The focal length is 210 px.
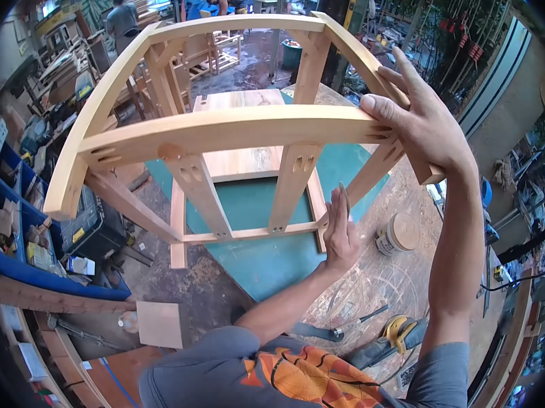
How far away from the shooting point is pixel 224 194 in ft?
1.93

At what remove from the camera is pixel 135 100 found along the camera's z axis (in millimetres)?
1779

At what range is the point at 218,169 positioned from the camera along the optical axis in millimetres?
561

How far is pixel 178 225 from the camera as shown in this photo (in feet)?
1.77

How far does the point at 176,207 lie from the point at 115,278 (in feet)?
3.92

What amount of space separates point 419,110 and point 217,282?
1420 millimetres

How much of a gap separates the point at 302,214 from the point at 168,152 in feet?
1.60

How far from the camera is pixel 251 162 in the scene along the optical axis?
1.925 feet

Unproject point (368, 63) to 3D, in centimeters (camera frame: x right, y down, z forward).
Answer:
(14.7, -21.3, 24.2)

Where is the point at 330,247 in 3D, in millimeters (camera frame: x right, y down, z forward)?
(110, 83, 386)

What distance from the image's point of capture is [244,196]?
0.60 metres

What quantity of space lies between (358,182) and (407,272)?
19.96 inches

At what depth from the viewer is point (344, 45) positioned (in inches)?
10.90

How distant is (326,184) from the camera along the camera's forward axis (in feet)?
2.28

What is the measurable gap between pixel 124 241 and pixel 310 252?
1055mm

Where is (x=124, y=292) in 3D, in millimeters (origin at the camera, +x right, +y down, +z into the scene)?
(-1047, 638, 1115)

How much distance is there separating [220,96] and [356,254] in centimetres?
78.6

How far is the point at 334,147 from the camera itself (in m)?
0.67
